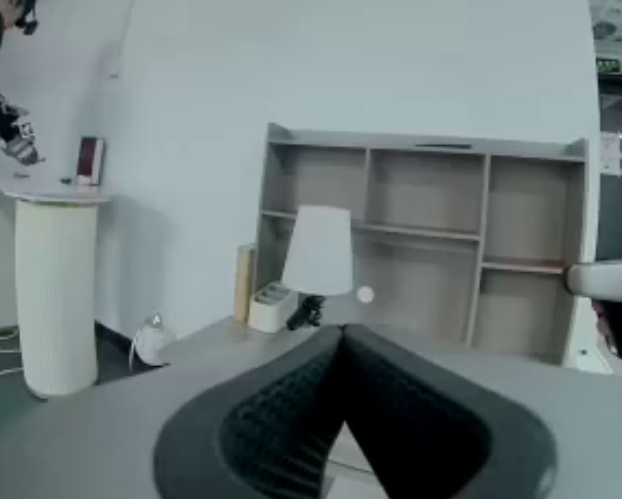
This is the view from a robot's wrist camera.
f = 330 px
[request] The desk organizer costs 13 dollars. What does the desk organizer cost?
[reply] 13 dollars
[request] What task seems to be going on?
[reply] A gripper working at a desk
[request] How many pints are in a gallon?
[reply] 8 pints
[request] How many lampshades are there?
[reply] One
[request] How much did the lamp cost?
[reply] I can't tell the lamp's price from the photo.
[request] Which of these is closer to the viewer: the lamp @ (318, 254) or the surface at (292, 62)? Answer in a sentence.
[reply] The nearer one is the lamp @ (318, 254).
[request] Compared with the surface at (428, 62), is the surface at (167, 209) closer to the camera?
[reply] no
